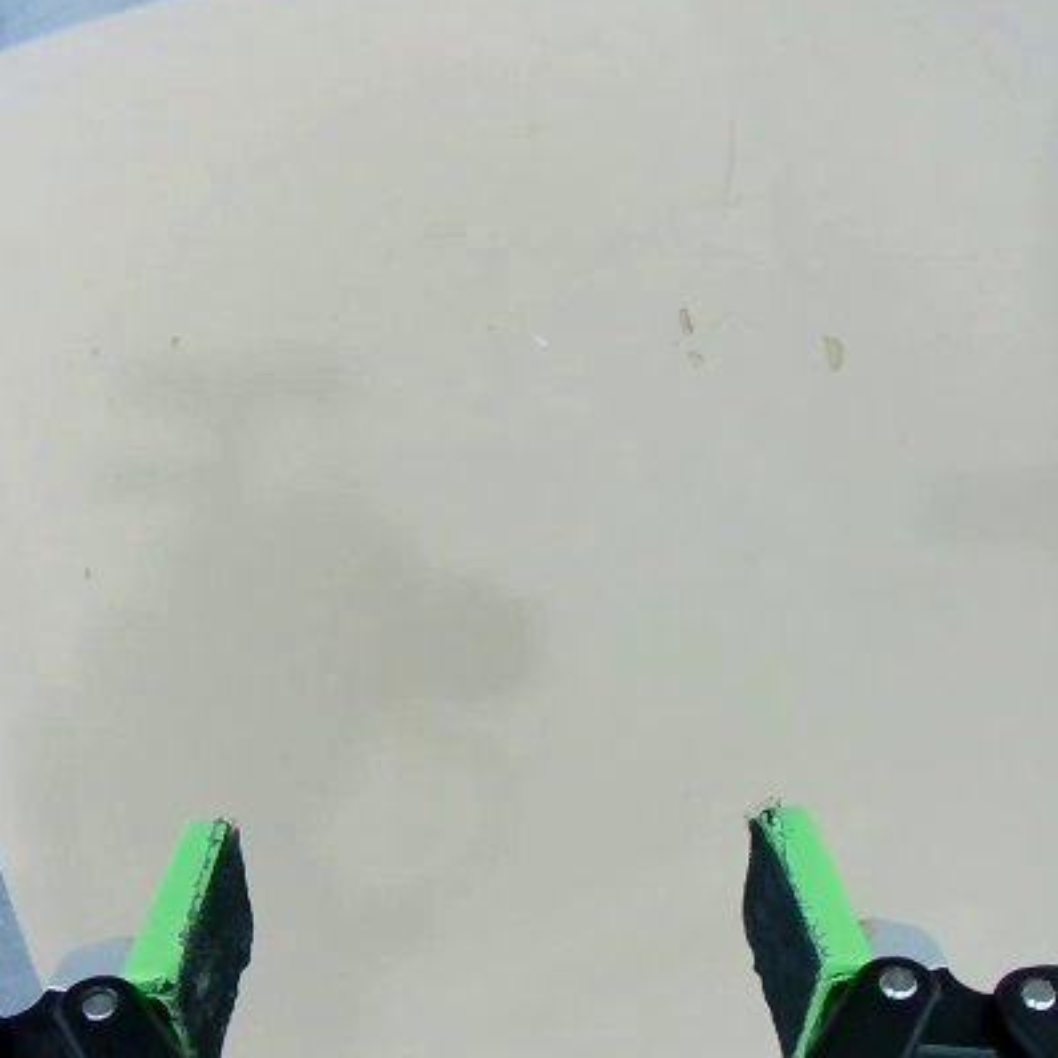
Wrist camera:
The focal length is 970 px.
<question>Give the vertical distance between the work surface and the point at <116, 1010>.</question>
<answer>26.1 centimeters</answer>
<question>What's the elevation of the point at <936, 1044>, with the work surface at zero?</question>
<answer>26.6 centimeters</answer>
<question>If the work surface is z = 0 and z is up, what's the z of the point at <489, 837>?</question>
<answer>0.0 centimeters</answer>
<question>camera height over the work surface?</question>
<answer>35.1 centimeters</answer>
